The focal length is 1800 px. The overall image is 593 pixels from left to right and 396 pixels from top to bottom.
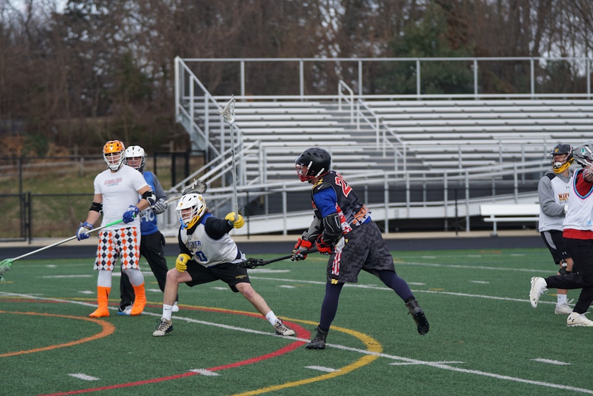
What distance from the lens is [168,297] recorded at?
17.1 m

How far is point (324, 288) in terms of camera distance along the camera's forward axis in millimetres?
25469

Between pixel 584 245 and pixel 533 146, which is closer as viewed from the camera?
pixel 584 245

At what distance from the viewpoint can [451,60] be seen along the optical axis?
213 ft

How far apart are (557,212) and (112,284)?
982cm

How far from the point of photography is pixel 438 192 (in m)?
51.0

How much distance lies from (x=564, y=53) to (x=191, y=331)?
60.2 meters

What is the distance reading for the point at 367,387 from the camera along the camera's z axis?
12.3 metres

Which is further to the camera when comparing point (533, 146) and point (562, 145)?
point (533, 146)

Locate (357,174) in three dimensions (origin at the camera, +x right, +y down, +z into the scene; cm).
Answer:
(176, -68, 5147)

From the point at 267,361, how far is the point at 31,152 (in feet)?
215

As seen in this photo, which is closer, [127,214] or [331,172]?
[331,172]

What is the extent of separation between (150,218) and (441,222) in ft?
105

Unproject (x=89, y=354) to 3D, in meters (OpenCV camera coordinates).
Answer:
(-1.73, 1.31, 15.04)

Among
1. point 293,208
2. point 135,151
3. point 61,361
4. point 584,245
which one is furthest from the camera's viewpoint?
point 293,208

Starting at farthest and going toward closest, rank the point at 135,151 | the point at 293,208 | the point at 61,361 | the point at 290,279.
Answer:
1. the point at 293,208
2. the point at 290,279
3. the point at 135,151
4. the point at 61,361

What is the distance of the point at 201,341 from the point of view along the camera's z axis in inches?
644

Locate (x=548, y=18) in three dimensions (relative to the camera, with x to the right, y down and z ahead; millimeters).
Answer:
(10737, -7664, 76750)

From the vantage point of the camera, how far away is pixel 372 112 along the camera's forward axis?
5906 cm

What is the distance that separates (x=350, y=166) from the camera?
53.3 meters

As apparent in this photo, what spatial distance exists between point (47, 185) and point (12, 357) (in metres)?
51.6

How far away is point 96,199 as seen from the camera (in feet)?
65.7

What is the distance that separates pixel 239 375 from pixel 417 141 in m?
43.6
